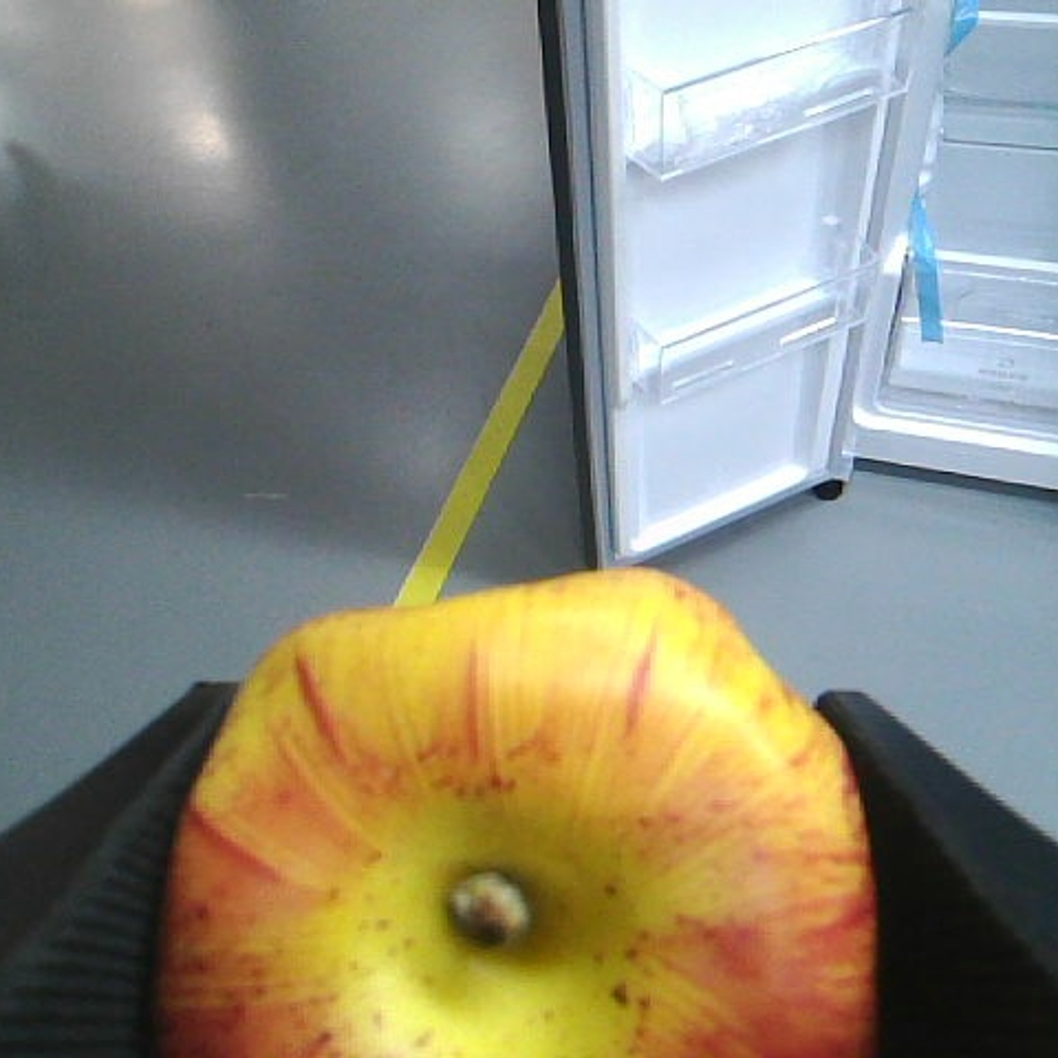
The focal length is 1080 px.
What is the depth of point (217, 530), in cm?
165.2
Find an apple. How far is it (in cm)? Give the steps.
Location: (530, 821)
Opposite edges: (184, 814), (860, 814)
Apparent size = 860 − 184 = 676 px
Physical size ≈ 5.7 cm
Depth = focal length × physical size / apparent size = 1080 × 5.7 / 676 = 9.1 cm
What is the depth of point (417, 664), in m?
0.092
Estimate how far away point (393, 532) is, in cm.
161.1
